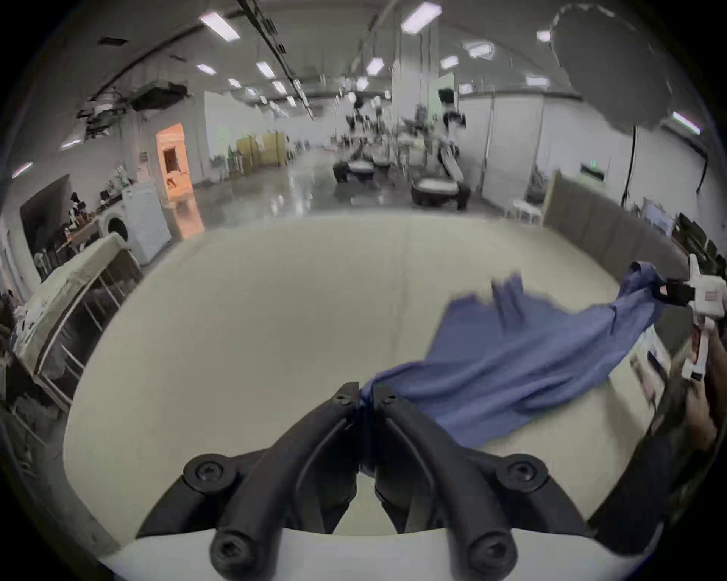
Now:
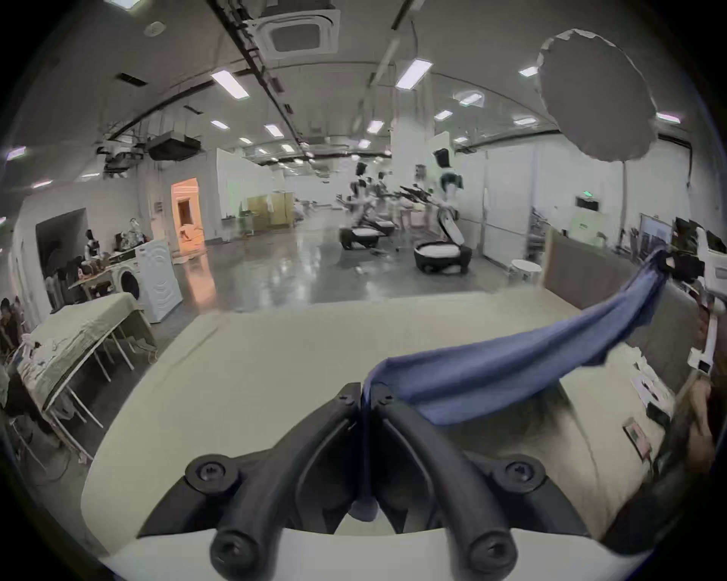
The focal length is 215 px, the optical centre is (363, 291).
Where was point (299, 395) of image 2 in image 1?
[290, 289]
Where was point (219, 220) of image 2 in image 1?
[207, 162]
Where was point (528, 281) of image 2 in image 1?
[527, 221]
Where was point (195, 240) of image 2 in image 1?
[182, 185]
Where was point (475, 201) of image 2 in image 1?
[477, 144]
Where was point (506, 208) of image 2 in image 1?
[509, 154]
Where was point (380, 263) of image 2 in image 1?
[375, 196]
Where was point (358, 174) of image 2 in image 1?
[356, 107]
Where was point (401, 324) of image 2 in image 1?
[399, 231]
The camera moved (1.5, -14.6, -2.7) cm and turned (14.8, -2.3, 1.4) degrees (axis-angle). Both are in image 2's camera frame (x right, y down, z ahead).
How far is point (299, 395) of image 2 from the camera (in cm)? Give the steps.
Match in image 1: (290, 289)
Lens distortion: too large to triangulate
Depth by eye ≈ 50.3 cm
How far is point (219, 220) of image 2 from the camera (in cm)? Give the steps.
Match in image 1: (207, 162)
Lens distortion: too large to triangulate
Depth by eye ≈ 534.4 cm
